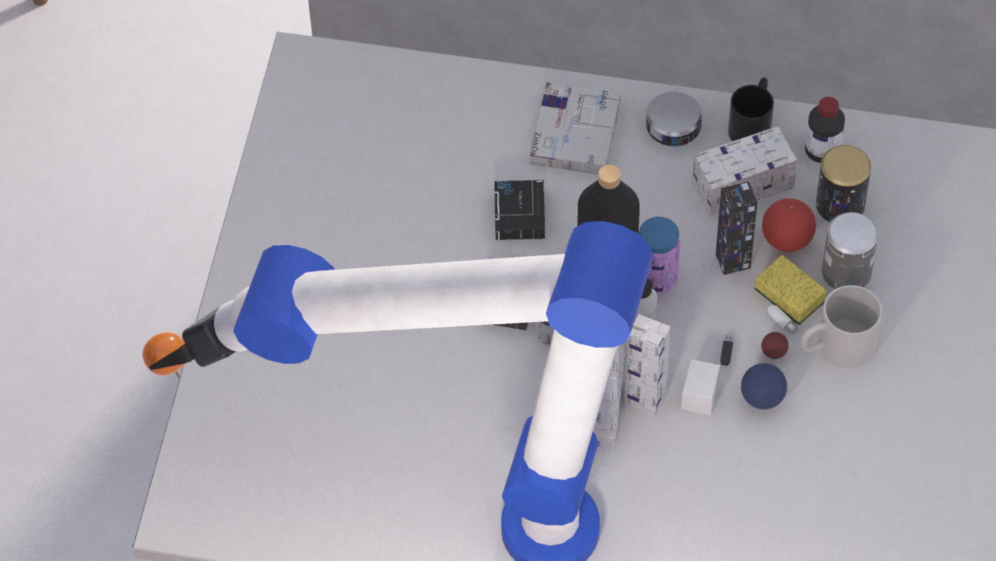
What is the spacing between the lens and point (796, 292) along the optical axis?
4.28 m

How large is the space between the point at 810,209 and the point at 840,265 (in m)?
0.12

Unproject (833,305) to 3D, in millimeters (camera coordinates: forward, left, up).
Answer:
(4243, -487, -37)

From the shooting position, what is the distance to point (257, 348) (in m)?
3.76

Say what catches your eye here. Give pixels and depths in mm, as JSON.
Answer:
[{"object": "box", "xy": [575, 128], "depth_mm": 4457}]

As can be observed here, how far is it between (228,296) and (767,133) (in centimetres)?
84.4

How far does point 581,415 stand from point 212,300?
80.0 centimetres

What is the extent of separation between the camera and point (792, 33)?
472.0 cm

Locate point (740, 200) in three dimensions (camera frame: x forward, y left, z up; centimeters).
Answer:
(420.0, -34.9, 11.5)

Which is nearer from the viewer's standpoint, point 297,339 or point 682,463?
point 297,339

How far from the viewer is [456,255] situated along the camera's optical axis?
4366 mm

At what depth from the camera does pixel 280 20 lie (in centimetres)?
550.1

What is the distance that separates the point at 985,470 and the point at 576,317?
0.91m

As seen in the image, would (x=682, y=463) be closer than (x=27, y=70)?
Yes

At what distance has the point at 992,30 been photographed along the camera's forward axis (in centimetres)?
462.3

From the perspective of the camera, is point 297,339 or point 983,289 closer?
point 297,339

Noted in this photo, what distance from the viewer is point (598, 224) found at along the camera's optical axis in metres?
3.53

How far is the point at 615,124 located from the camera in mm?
4489
